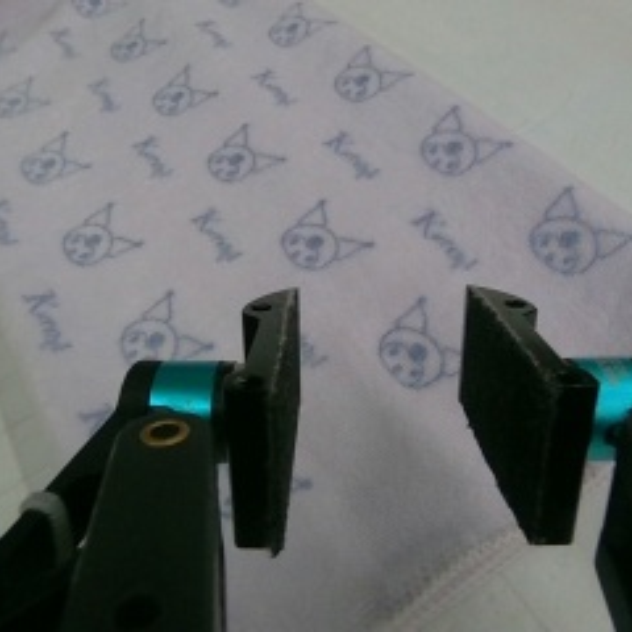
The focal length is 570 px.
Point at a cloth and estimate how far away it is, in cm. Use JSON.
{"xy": [201, 156], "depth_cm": 23.9}
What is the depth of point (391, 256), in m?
0.199
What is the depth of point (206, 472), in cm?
6.2
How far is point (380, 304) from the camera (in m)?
0.189
